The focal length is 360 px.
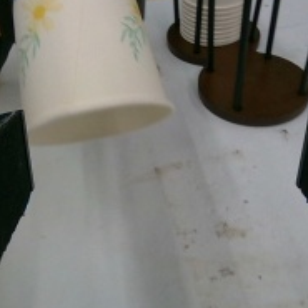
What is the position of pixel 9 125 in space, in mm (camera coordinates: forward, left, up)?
(93, 38, 7)

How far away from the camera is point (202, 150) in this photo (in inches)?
12.26

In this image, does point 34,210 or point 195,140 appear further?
point 195,140

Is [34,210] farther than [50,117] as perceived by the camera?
Yes

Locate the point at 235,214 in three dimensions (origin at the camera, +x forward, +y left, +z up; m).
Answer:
(0.267, -0.059, -0.043)

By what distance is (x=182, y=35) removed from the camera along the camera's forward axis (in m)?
0.42

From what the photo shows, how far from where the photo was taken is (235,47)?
0.40m

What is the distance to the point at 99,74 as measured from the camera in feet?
0.43

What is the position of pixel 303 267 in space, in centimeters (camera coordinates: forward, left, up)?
(23.7, -9.6, -7.3)

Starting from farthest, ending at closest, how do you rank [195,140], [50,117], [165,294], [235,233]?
1. [195,140]
2. [235,233]
3. [165,294]
4. [50,117]

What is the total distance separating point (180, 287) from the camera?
23.1 cm

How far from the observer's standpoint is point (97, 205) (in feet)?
0.91

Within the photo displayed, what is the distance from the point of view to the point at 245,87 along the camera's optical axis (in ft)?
1.15

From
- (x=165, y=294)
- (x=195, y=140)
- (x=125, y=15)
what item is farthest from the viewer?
(x=195, y=140)

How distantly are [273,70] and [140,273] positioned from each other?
24.4cm

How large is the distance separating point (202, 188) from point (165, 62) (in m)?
0.18

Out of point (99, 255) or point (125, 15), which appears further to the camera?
point (99, 255)

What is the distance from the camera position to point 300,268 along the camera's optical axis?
0.775 ft

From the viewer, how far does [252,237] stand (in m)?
0.25

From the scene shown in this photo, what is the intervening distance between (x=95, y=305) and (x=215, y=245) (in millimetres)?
88

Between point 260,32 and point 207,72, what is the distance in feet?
0.38
